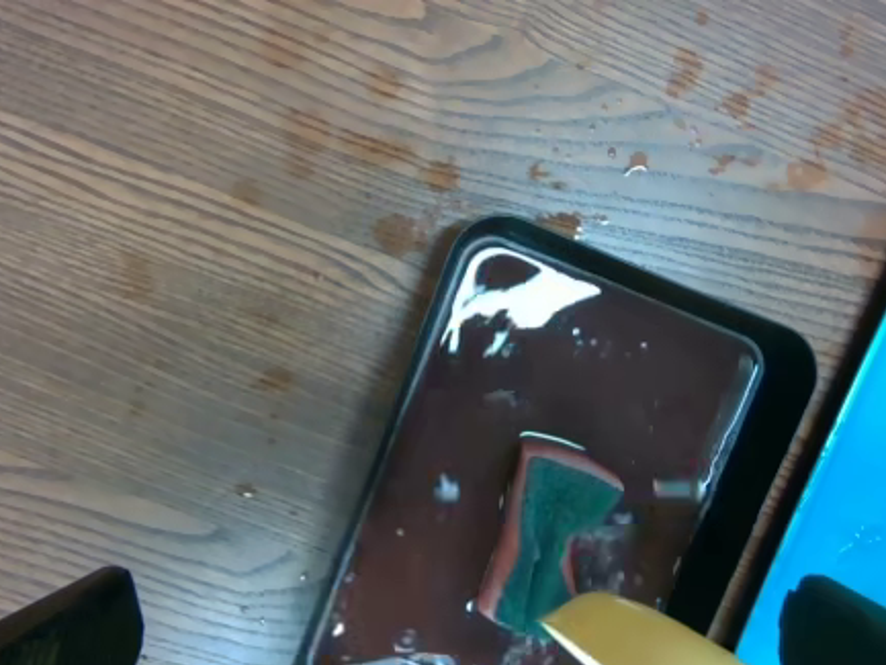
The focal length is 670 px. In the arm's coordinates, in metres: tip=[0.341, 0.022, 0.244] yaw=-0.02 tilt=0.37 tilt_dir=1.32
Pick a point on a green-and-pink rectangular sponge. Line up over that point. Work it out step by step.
Green-and-pink rectangular sponge: pixel (547, 537)
Spot straight below the gripper: (419, 389)
Offset right in the picture ≈ 0.063 m
Offset up in the picture ≈ -0.072 m
Picture right, in the arm's axes = (cos(yaw), sin(yaw)) = (cos(-0.02), sin(-0.02)) = (1.000, -0.020)
Picture up, in the arm's axes = (-sin(yaw), cos(yaw)) = (0.020, 1.000)
Move = offset right × picture right + offset up × picture up = 0.063 × (1.000, -0.020) + (-0.072) × (0.020, 1.000) = (0.062, -0.073) m
Goal = tip + move = (0.341, 0.022) + (0.062, -0.073) = (0.403, -0.051) m
Distance to move = √(0.062² + (-0.073)²) = 0.096 m
Already lined up (within 0.02 m)? 0.096 ≥ 0.02, so no
